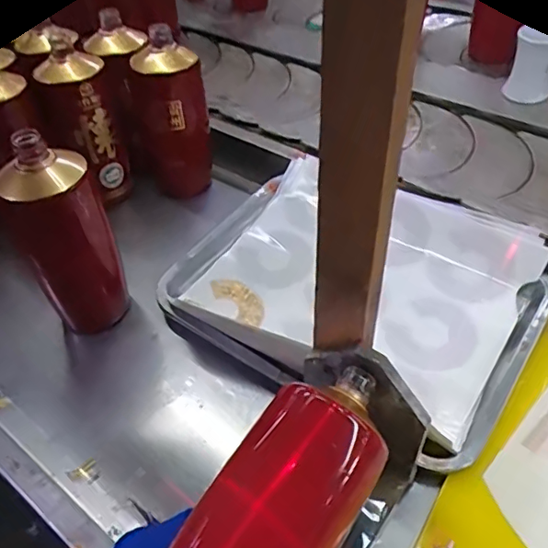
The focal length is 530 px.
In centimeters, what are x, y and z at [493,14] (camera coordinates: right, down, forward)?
(33.2, -39.3, 80.5)

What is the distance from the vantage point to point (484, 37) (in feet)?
2.758

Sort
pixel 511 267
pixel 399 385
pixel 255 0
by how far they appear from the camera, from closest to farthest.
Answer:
pixel 399 385 < pixel 511 267 < pixel 255 0

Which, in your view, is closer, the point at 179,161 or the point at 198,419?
the point at 198,419

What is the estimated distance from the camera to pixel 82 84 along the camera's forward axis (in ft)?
2.051

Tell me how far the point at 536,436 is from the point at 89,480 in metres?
0.370

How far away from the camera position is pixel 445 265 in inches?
22.64

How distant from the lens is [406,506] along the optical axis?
415mm

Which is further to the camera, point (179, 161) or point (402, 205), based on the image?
point (179, 161)

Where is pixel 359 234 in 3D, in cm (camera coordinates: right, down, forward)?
(4.8, -2.3, 30.0)

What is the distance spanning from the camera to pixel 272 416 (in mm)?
339

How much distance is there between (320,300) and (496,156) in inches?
17.11

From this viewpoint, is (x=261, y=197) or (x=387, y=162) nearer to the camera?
(x=387, y=162)

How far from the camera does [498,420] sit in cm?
44.8

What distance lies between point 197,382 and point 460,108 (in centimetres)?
54.4

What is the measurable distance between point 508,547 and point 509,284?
26.4 cm

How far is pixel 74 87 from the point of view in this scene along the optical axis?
1.969ft

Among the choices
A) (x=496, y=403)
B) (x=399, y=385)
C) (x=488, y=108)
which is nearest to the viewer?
(x=399, y=385)

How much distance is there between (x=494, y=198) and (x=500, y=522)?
1.223ft

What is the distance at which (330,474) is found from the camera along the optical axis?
1.042 feet

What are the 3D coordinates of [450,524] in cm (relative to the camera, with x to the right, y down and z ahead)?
(12.9, 18.3, 38.9)

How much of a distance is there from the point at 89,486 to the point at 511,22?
822 millimetres

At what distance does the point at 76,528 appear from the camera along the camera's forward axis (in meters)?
0.406
